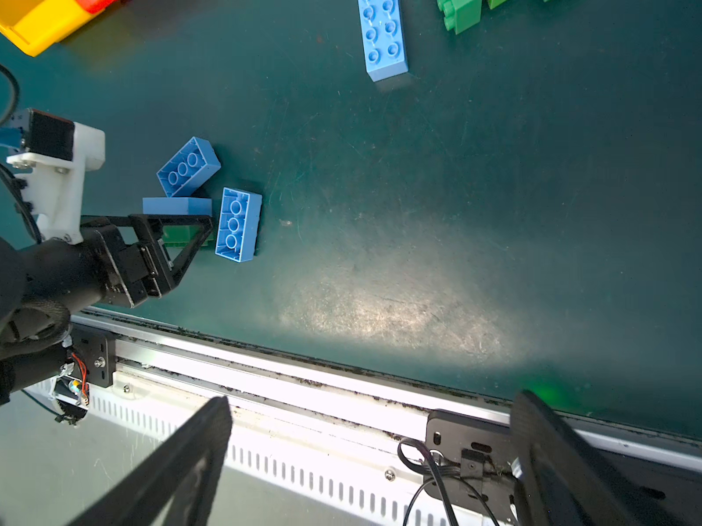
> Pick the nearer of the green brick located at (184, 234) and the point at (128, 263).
The point at (128, 263).
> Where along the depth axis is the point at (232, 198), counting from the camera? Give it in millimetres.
Somewhere near 294 millimetres.
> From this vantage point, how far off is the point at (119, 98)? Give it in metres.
That's 0.351 metres.
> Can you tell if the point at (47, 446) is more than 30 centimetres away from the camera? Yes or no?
Yes
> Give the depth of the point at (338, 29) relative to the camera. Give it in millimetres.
About 252 millimetres.
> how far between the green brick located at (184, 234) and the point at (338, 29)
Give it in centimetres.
They're about 23.7 centimetres apart.
